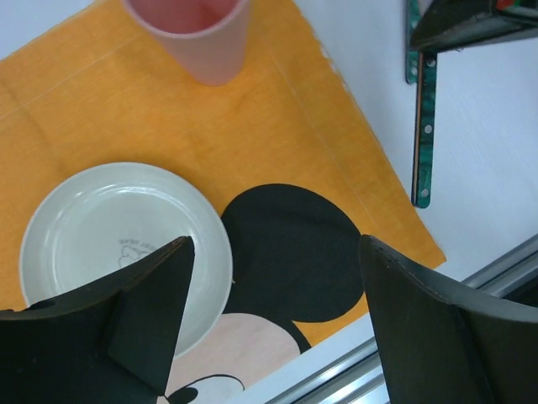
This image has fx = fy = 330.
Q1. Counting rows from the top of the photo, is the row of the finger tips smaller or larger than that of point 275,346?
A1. smaller

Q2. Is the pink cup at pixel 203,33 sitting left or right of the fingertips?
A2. left

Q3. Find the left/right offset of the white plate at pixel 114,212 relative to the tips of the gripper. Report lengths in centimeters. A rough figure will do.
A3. 16 cm left

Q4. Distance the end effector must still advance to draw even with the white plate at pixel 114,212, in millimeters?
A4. 120 mm

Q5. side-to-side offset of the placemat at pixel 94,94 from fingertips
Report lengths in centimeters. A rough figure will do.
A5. 18 cm left

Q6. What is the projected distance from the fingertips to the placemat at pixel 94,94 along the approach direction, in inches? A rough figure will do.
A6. 8 in

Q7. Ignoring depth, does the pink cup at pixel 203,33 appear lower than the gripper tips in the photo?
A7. no

